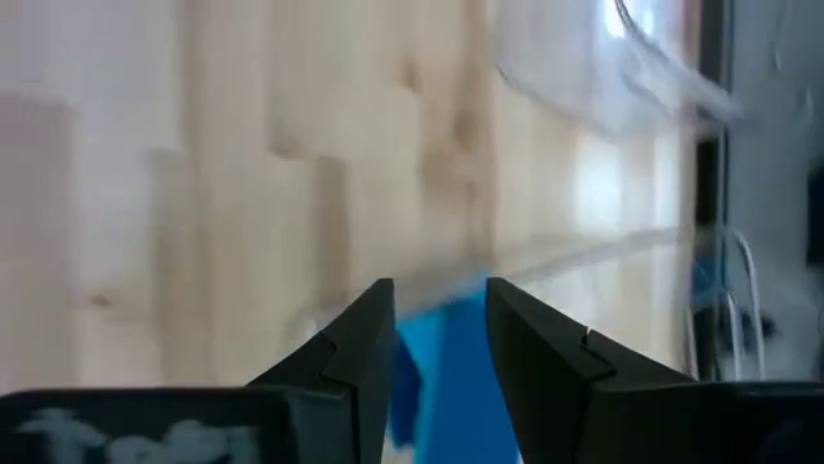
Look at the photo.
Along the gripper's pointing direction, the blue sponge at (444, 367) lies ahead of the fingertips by 0.08 m.
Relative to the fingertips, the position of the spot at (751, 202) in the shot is higher.
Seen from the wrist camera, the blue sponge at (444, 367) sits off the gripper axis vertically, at 0.08 m down.
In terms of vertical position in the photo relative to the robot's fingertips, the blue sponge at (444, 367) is further down.
